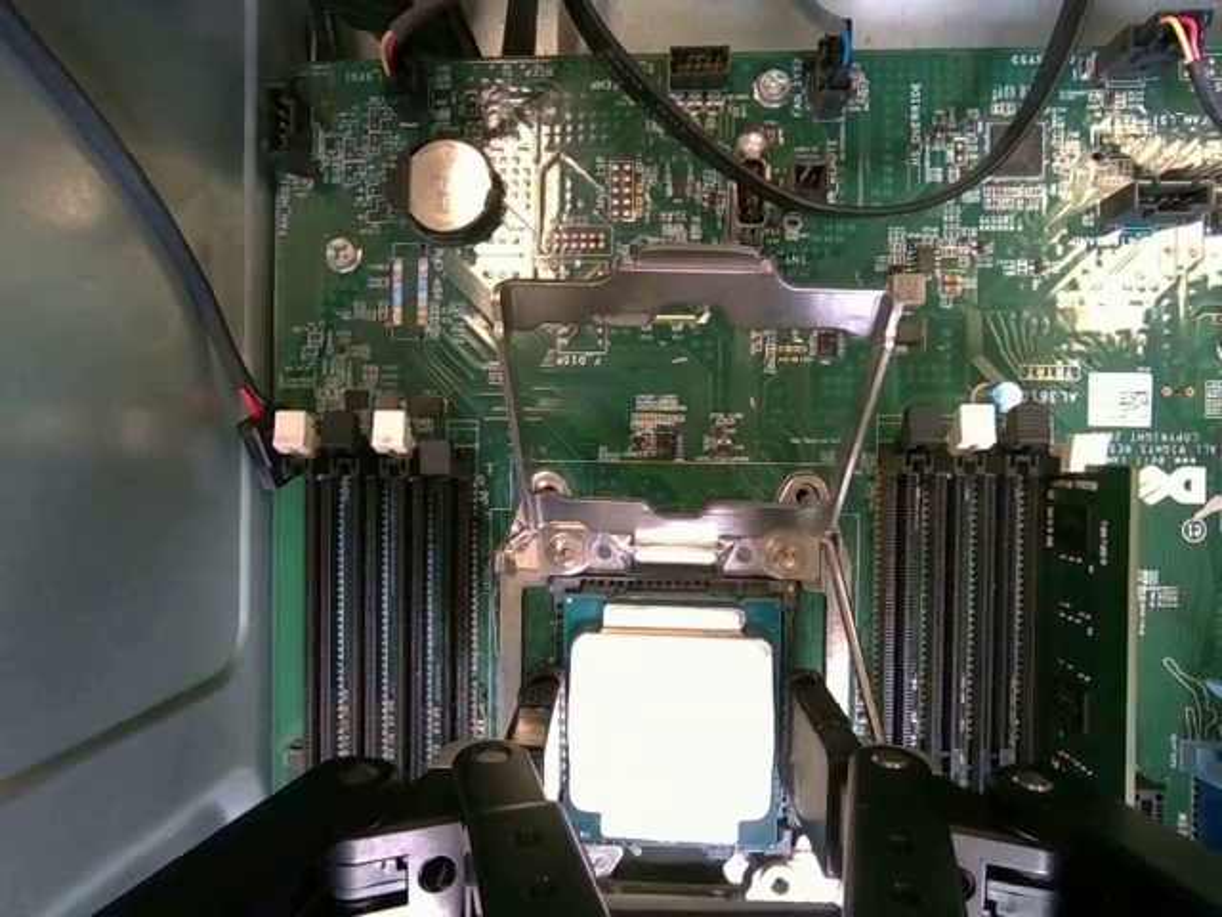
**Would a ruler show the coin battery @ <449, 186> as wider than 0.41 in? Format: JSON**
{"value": true}

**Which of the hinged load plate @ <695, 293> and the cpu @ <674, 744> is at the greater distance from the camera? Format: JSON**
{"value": "cpu"}

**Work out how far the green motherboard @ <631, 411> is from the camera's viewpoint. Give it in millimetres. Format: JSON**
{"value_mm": 164}

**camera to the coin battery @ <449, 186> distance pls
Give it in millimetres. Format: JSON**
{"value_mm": 161}

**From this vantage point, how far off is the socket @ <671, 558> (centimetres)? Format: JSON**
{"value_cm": 15.7}

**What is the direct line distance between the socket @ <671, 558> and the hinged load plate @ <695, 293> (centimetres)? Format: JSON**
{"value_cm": 6.3}

